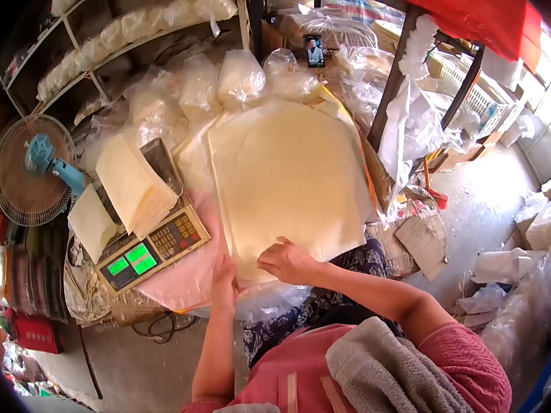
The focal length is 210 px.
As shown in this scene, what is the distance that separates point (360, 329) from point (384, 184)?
1.139 feet

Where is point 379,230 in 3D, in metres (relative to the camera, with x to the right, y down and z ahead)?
(0.477, 0.109, 0.896)

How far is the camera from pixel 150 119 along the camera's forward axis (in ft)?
1.927

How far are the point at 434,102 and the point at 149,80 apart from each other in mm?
1348

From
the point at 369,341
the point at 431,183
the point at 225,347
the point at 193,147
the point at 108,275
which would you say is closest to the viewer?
the point at 369,341

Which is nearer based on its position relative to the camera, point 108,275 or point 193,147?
point 108,275

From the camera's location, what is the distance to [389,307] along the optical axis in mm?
294

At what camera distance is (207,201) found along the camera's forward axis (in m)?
0.551

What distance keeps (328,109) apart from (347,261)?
486 mm

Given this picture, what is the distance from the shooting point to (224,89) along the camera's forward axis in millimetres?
611

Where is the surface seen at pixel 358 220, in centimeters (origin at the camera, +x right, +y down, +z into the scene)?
(21.2, 3.5, 51.2)

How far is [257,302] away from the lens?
1.529 feet

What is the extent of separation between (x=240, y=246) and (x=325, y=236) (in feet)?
0.660

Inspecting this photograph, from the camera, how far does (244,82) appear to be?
0.592 metres

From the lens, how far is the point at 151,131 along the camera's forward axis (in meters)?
0.559

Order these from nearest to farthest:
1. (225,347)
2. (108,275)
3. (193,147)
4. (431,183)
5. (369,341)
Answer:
(369,341), (225,347), (108,275), (193,147), (431,183)

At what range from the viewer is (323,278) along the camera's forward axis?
349 mm

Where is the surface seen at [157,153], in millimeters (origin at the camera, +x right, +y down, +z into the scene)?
(-319, -143, 499)

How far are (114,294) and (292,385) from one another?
49.6 centimetres

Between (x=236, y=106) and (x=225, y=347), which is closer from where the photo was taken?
(x=225, y=347)

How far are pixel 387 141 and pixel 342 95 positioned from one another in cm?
29.1

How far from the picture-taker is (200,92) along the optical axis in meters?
0.602

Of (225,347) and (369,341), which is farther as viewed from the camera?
(225,347)
